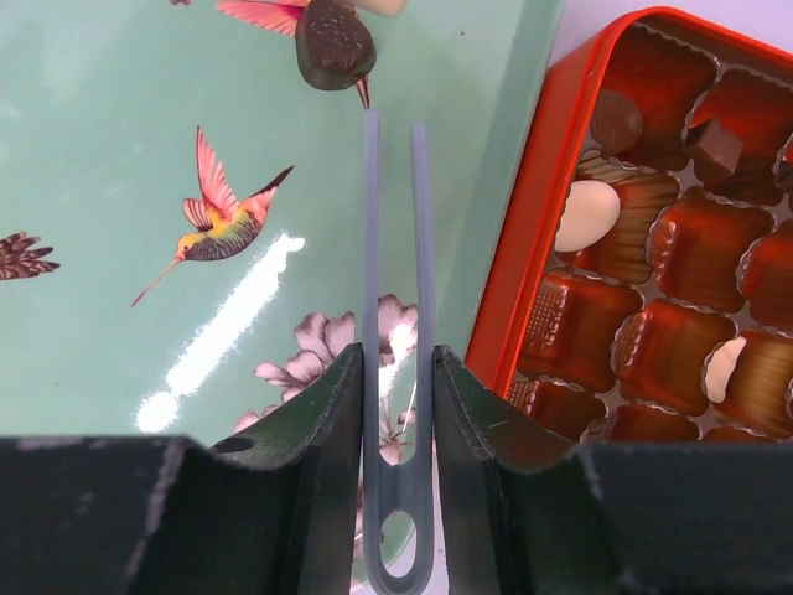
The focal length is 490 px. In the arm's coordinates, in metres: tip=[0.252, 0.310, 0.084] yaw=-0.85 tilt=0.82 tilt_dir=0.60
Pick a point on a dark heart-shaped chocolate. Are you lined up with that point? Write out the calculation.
Dark heart-shaped chocolate: pixel (337, 55)
Going straight down, the gripper lands at: (382, 328)
Gap right in the image ~ -0.017 m
Gap up in the image ~ 0.106 m
Image right, in the arm's axes = (cos(yaw), sin(yaw)) = (cos(-0.85), sin(-0.85)) = (0.660, -0.751)
Image up, in the arm's axes = (-sin(yaw), cos(yaw)) = (0.751, 0.660)
Move = gap right * image right + gap up * image up = -0.017 * (0.660, -0.751) + 0.106 * (0.751, 0.660) = (0.068, 0.083) m
Goal = tip + move = (0.252, 0.310) + (0.068, 0.083) = (0.320, 0.393) m
Length of the move = sqrt(0.068**2 + 0.083**2) = 0.107 m
Lined up (within 0.02 m)? 0.107 >= 0.02, so no
